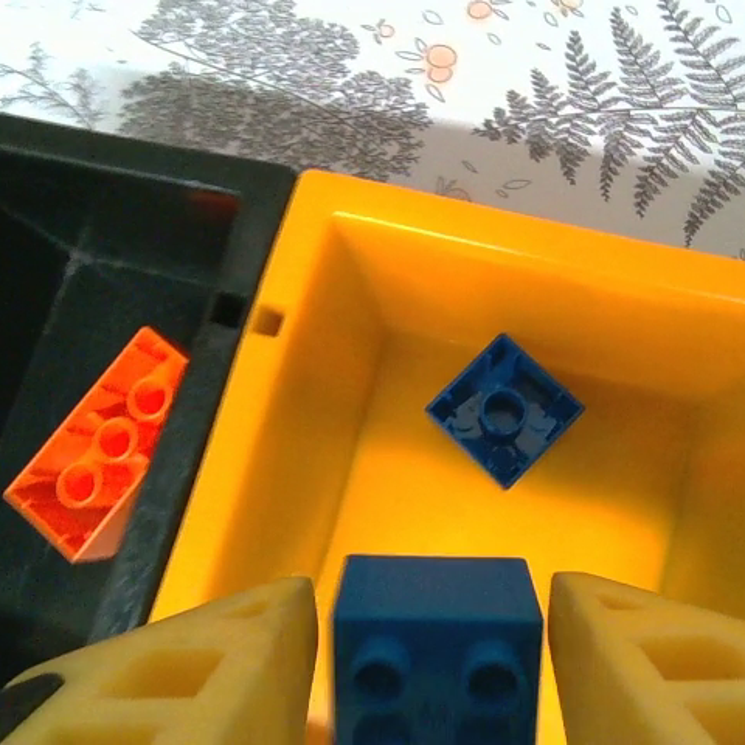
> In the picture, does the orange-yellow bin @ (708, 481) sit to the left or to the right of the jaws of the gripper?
right
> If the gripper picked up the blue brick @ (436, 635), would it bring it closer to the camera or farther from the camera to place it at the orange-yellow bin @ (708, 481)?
farther
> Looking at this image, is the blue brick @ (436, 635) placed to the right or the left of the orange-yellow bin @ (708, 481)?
left
